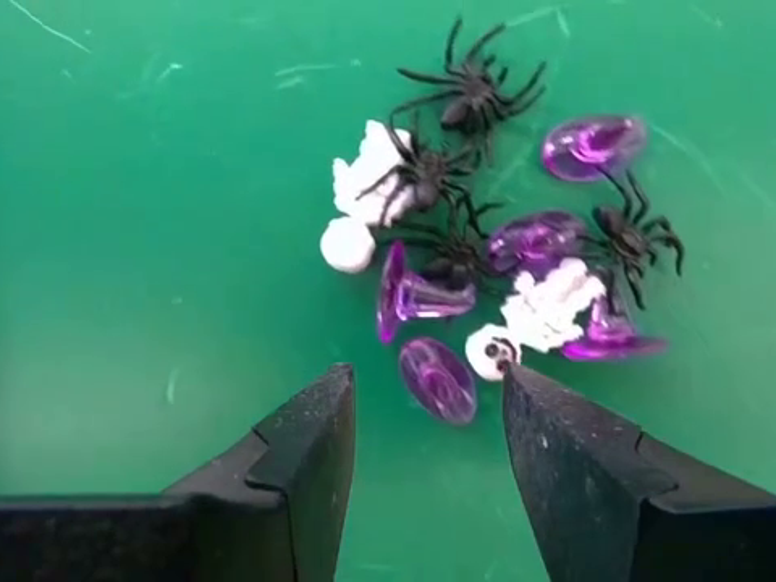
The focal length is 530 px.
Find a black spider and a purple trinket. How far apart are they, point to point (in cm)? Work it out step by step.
Black spider: at (480, 107), depth ≈ 12.6 cm
Purple trinket: at (434, 371), depth ≈ 12.7 cm
Gap in the image plane ≈ 6.5 cm
Depth gap = 12.7 − 12.6 = 0.1 cm
Straight-line distance = √(gap in the image plane² + depth gap²) = √(6.5² + 0.1²) = 6.5 cm
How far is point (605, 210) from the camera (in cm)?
12.5
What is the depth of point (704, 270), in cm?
12.7
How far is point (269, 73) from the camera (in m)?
0.13
